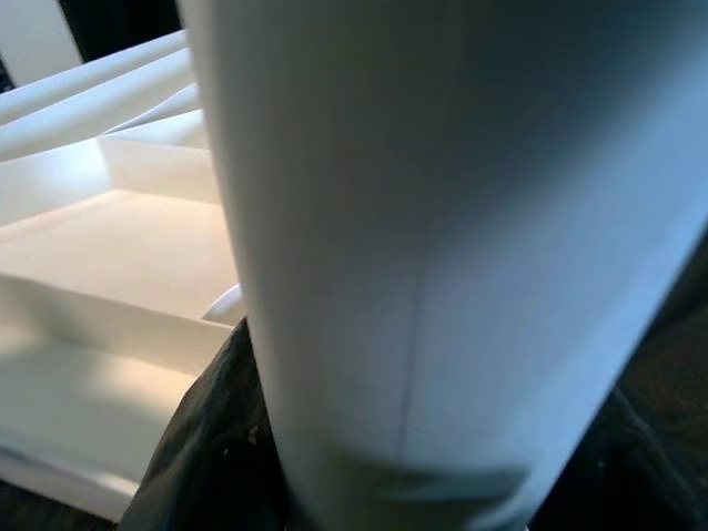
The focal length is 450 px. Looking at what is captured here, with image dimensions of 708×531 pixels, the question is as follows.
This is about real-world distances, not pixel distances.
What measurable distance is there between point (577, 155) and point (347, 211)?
0.94 inches

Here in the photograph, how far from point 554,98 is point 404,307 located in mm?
27

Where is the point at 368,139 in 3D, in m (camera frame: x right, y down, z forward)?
(0.001, -0.012, 0.044)

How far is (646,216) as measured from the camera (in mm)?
52

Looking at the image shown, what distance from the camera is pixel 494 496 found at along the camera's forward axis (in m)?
0.058

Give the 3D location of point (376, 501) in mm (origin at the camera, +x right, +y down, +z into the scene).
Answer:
(3, 31, 58)

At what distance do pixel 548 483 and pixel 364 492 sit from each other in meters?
0.025

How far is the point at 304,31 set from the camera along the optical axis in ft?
0.131

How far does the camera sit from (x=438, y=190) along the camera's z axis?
45 mm

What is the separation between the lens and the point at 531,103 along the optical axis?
0.041m

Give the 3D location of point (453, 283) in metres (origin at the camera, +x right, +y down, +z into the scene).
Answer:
(0.011, 0.002, 0.050)

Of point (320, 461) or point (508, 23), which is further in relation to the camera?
point (320, 461)

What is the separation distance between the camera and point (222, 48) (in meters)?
0.044

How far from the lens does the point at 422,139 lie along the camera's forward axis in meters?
0.043

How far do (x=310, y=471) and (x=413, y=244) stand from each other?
3.4cm

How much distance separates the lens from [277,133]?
46 millimetres

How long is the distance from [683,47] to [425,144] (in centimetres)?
2.5

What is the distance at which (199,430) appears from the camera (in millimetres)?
60
